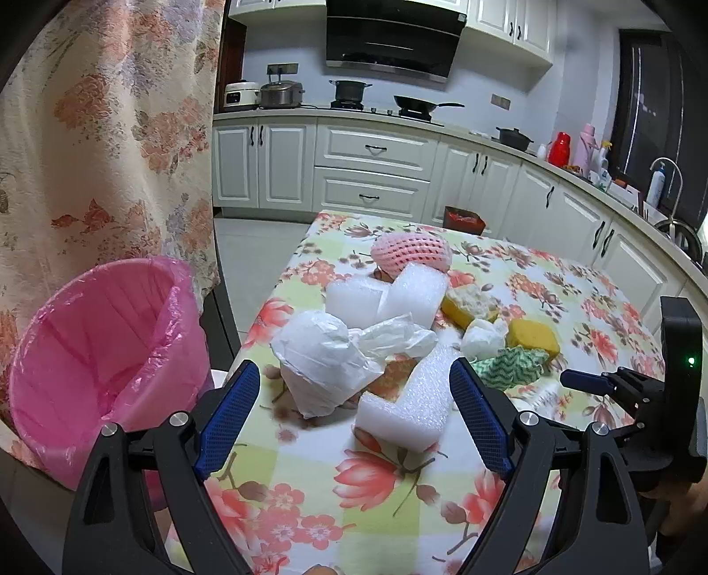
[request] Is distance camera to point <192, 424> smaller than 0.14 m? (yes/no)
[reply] yes
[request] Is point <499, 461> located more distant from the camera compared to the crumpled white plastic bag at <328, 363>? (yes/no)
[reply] no
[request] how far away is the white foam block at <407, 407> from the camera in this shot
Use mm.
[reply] 173
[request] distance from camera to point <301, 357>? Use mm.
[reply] 193
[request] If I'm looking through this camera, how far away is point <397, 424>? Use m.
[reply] 0.170
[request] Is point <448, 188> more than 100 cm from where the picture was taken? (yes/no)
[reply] yes
